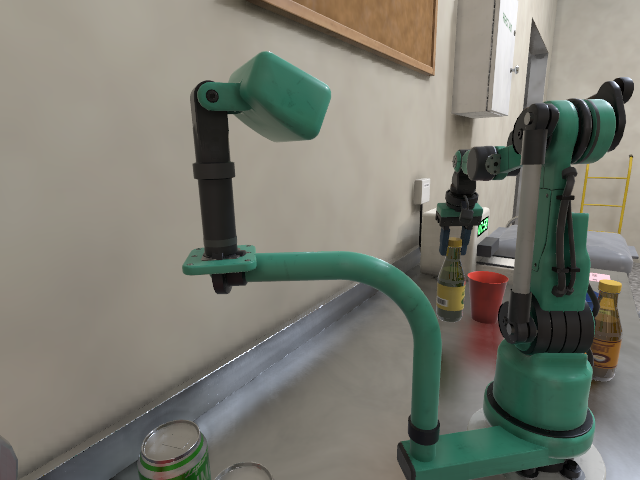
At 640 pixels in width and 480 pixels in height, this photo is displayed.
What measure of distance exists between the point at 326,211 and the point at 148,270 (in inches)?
16.72

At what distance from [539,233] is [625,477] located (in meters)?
0.33

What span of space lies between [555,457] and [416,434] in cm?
15.5

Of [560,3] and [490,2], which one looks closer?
[490,2]

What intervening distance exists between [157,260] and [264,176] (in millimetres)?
239

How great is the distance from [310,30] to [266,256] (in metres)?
0.57

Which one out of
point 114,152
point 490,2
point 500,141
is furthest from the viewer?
point 500,141

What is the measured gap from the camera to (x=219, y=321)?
0.61 m

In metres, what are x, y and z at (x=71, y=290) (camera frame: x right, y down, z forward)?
(-0.281, 0.057, 0.423)

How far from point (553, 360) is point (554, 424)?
0.07 meters

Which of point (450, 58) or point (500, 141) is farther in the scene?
point (500, 141)

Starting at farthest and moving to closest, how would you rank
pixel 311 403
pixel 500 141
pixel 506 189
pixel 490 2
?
pixel 506 189 → pixel 500 141 → pixel 490 2 → pixel 311 403

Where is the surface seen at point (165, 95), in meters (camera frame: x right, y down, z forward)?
(-0.202, -0.189, 0.489)

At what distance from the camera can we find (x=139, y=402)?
1.671 ft

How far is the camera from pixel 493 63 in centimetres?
135.9

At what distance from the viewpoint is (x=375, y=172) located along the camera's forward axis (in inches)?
39.44

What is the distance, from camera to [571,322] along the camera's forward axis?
1.234 feet

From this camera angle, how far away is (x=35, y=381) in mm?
405

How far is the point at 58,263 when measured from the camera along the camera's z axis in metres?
0.41

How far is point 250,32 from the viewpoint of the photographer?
1.946 ft

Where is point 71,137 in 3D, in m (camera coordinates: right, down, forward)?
(-0.270, -0.111, 0.406)

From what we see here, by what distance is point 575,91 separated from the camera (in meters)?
4.07

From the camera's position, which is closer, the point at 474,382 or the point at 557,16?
the point at 474,382
